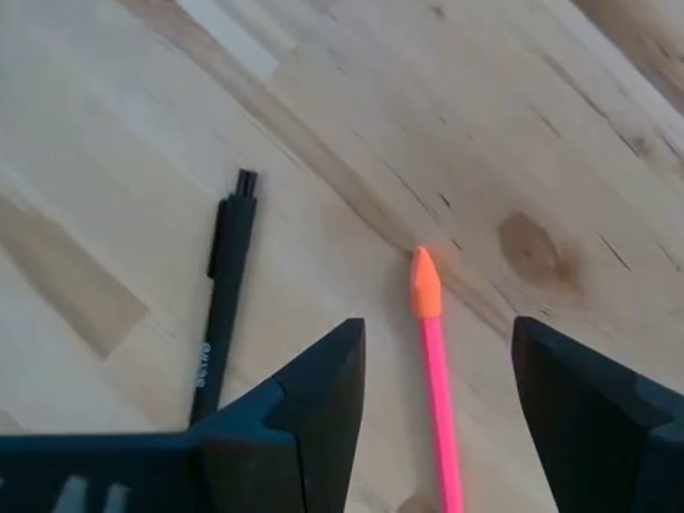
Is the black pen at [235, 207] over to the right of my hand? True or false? false
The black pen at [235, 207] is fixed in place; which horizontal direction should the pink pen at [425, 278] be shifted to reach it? left
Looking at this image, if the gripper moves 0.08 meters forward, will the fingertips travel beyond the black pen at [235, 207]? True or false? true
